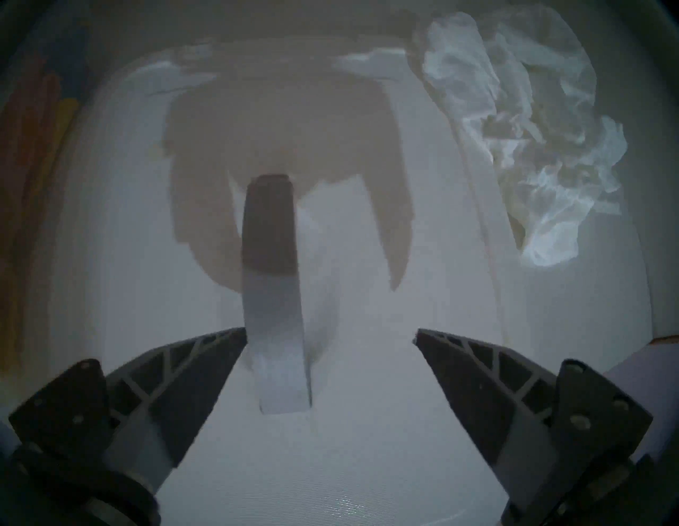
[request] What's the distance to point 290,355 from the camera position, in cm? Format: JSON
[reply] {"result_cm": 11.4}
[request] What's the z-distance of point 238,50 from the camera, in cm? Format: JSON
[reply] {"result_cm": 18.3}
[request] What depth would a depth sensor at the camera report for point 457,116, in cm? Format: JSON
[reply] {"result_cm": 17.7}
[request] Depth reading at point 122,421, in cm? Format: JSON
[reply] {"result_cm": 4.6}
[request] How far off is point 336,255 from whoever took this picture, in cm? Format: JSON
[reply] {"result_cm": 14.8}
[request] Would you say point 481,274 sits under 40 cm away from the camera? Format: JSON
[reply] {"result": true}
